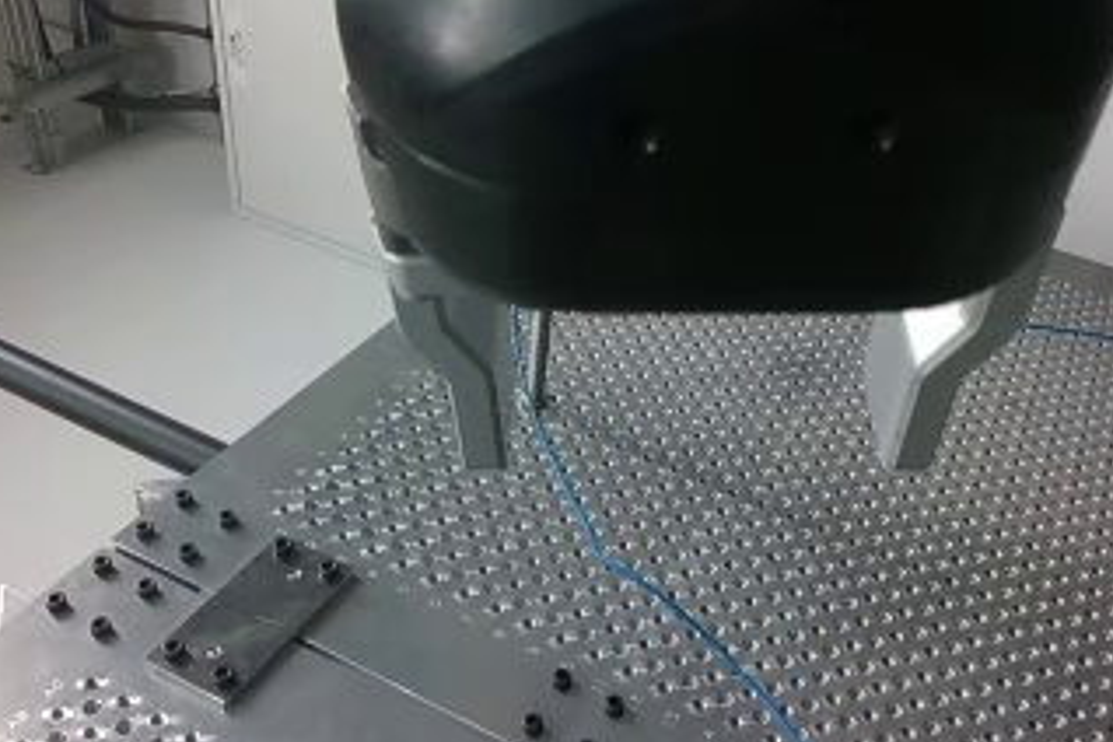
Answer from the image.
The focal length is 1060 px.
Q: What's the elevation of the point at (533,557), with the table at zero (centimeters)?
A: Approx. 0.0 cm
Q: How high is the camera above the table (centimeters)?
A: Approx. 45.1 cm
